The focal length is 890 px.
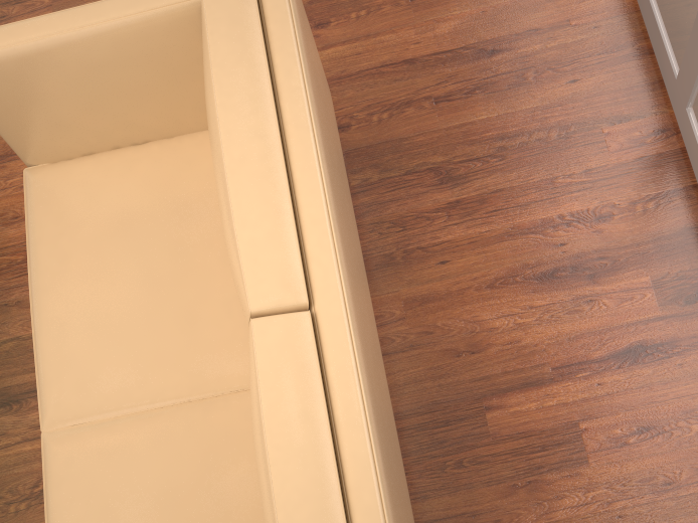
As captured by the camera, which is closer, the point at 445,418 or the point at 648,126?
the point at 445,418

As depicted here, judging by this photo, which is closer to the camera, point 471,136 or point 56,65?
point 56,65

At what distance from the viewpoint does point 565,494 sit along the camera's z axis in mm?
2321

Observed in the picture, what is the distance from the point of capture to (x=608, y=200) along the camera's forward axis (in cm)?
264

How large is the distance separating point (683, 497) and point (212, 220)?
1437mm

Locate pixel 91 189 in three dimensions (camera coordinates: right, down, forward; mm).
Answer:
(-689, -188, 2441)

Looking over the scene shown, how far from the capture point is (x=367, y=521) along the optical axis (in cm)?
160

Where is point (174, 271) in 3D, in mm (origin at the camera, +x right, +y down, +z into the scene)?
(-447, 26, 2305)

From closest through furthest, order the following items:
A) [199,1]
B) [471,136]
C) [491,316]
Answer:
[199,1]
[491,316]
[471,136]

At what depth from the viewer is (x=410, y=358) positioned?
2545 millimetres

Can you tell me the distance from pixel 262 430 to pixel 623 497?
1135 mm

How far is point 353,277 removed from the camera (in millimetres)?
1970

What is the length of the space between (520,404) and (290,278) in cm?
95

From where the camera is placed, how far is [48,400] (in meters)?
2.22

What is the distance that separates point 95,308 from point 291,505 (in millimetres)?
936

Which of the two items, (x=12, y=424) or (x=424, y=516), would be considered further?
(x=12, y=424)

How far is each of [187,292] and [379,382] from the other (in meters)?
0.58

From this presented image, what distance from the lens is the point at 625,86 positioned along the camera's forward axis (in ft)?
9.13

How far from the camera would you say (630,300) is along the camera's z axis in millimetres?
2510

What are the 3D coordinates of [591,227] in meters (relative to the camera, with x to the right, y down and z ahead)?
(0.71, -0.10, 2.62)

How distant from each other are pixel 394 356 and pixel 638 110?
106 cm

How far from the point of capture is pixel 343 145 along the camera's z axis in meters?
2.86

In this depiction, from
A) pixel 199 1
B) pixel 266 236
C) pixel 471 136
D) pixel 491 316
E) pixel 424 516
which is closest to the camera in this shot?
pixel 266 236
